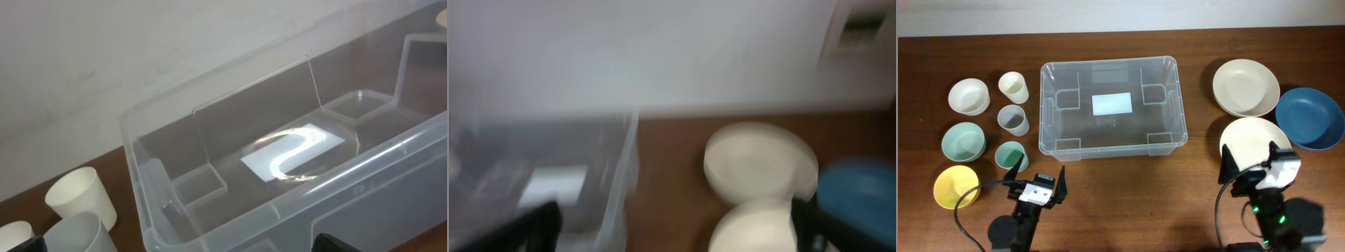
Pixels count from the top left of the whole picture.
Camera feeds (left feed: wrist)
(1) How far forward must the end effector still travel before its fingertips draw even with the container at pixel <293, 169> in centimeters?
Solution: 24.0 centimeters
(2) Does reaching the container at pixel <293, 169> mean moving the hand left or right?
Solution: right
